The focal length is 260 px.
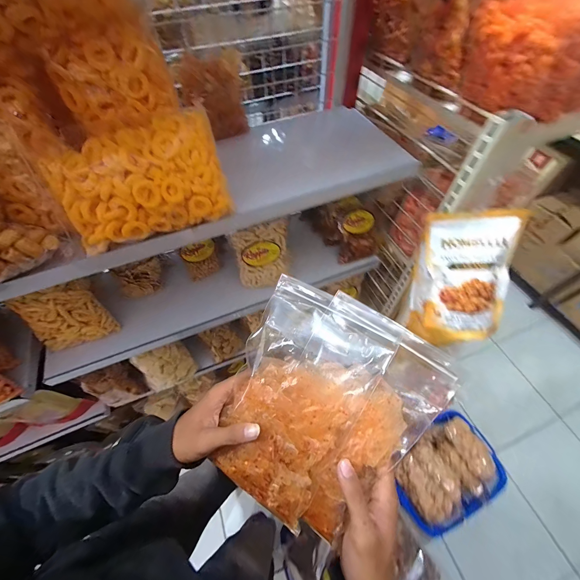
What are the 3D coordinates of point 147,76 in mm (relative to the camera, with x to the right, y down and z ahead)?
(-192, -288, 351)

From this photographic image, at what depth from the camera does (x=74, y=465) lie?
303 millimetres

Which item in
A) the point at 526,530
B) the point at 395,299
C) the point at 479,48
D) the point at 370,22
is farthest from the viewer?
the point at 526,530

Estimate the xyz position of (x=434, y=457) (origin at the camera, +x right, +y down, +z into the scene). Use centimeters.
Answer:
(53.1, 61.4, 95.7)

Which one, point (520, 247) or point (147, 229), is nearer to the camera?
point (147, 229)

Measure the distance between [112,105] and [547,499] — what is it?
80.18 inches

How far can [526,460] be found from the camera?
128.9cm

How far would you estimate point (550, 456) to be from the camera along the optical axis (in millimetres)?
1255

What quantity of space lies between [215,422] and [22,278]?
13.17 inches

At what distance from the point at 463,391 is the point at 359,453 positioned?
172.5 cm

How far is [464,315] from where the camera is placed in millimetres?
532

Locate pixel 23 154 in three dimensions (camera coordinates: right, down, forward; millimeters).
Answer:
(-329, -167, 322)

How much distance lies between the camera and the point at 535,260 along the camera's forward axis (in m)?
1.563

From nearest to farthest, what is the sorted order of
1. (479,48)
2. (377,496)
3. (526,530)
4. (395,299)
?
(377,496), (479,48), (395,299), (526,530)

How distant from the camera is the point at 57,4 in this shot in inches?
11.34

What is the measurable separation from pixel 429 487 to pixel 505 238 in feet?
2.921

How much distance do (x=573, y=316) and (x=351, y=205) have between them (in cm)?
164.5

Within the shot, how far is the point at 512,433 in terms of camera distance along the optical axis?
4.475ft

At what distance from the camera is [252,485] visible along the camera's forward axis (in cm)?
27.8

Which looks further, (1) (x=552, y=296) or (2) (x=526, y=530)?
(1) (x=552, y=296)

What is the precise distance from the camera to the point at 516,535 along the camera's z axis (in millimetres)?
1134

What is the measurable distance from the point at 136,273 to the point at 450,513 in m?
1.206

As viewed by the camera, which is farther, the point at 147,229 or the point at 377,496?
the point at 147,229
